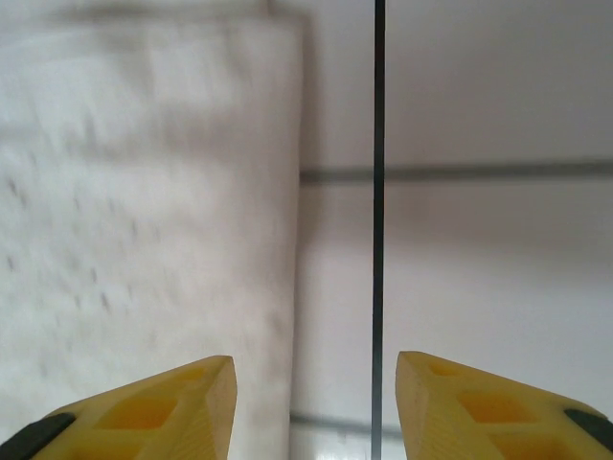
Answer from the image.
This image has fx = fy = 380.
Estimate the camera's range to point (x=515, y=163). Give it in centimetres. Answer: about 13.1cm
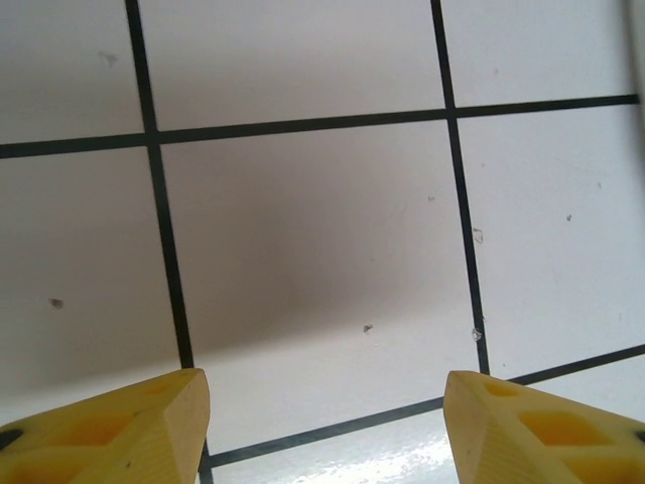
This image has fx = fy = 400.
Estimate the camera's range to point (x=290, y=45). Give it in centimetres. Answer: about 12.8cm
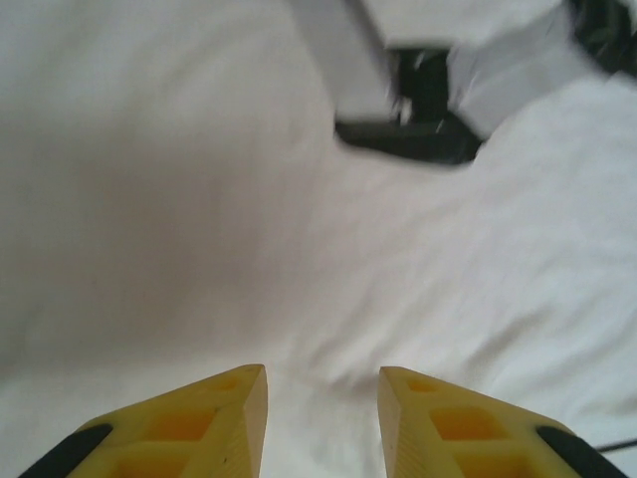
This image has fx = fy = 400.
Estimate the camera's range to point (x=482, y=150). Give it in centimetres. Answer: about 19.5cm
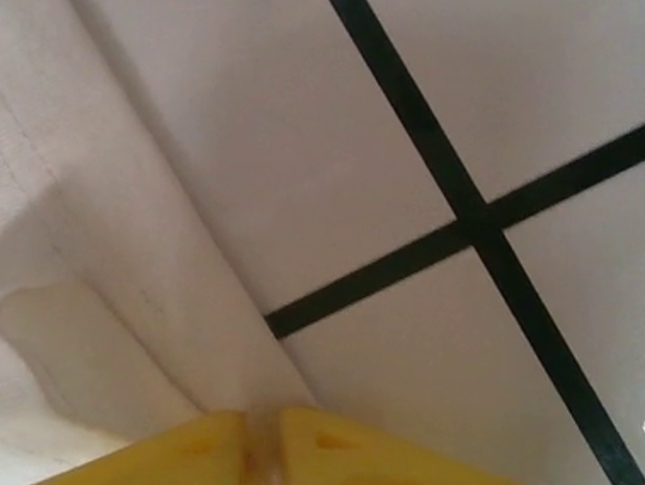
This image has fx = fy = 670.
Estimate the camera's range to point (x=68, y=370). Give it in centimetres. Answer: about 10.0cm
